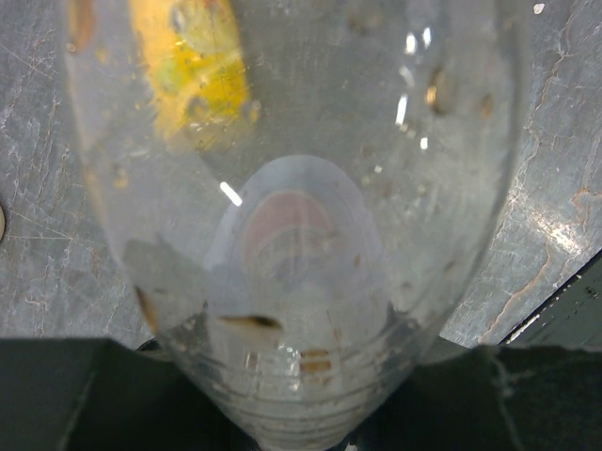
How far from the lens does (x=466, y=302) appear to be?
0.278m

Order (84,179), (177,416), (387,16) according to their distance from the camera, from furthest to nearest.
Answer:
(84,179)
(387,16)
(177,416)

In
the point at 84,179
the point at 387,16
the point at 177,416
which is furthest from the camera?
the point at 84,179

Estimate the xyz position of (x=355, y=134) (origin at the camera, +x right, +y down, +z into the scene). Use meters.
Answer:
(0.035, -0.066, 0.266)

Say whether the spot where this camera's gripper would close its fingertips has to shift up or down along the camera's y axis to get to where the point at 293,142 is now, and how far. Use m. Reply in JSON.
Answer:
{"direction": "up", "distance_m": 0.080}

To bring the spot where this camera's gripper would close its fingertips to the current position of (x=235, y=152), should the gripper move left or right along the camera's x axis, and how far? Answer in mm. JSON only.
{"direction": "left", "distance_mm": 50}

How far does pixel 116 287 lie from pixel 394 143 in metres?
0.259

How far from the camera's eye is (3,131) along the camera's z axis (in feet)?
1.018

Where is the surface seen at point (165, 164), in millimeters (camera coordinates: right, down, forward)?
(-106, -46, 276)

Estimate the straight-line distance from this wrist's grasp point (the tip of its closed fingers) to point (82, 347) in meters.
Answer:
0.117

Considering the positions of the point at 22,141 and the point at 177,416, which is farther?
the point at 22,141

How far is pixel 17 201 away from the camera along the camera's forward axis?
31.7cm

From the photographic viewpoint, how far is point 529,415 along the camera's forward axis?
0.098ft

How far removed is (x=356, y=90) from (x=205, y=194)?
0.431 feet

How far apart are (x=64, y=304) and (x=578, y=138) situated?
0.431 m

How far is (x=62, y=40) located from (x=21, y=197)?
0.137m

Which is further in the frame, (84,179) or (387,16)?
(84,179)

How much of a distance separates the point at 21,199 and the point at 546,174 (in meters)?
0.422

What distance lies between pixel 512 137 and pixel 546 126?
0.074ft

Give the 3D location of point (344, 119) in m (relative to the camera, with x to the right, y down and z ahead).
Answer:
(0.027, -0.076, 0.263)

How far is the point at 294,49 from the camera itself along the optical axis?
256mm

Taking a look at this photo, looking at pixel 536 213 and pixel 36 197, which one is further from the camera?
pixel 36 197

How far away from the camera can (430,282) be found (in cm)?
28.0

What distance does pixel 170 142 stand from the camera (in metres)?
0.274

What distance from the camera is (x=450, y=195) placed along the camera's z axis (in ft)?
0.885

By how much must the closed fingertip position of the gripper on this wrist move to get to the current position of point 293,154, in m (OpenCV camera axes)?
(-0.007, -0.072, 0.119)

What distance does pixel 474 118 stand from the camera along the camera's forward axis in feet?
0.866
